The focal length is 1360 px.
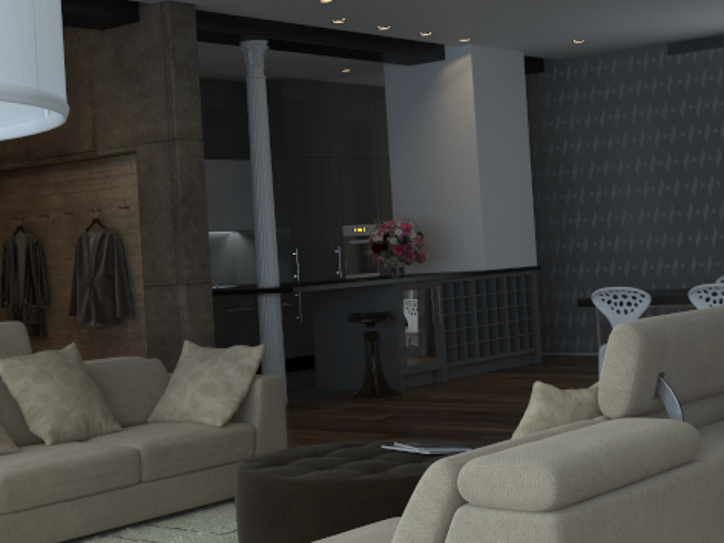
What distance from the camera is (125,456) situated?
591 centimetres

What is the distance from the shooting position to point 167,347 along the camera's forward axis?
9.47 metres

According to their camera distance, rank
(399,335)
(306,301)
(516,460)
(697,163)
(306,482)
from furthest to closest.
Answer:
1. (306,301)
2. (697,163)
3. (399,335)
4. (306,482)
5. (516,460)

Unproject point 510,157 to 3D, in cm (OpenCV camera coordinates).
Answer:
(138, -108, 1287)

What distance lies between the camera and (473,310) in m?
12.4

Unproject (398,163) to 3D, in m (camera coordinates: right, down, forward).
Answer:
(0.34, -1.03, 12.95)

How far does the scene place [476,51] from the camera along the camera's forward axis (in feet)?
40.9

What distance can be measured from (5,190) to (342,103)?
15.9 ft

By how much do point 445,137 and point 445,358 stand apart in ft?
6.90

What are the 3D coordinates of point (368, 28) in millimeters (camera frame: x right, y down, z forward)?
(55, -1992, 11120)

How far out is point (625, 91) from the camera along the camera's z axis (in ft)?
44.3

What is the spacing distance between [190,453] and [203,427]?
260 millimetres

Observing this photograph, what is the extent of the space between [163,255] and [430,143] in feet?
13.1

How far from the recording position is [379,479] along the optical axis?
195 inches

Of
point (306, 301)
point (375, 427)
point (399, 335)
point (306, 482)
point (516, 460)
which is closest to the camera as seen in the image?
point (516, 460)

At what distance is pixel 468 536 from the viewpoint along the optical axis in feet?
10.2

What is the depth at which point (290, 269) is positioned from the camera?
1382cm

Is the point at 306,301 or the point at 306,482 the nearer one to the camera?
the point at 306,482

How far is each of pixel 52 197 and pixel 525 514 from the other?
7863mm

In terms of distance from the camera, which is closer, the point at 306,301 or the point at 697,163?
the point at 697,163

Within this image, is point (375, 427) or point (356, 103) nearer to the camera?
point (375, 427)

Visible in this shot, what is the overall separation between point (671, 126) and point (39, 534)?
361 inches

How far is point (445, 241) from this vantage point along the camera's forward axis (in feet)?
41.6
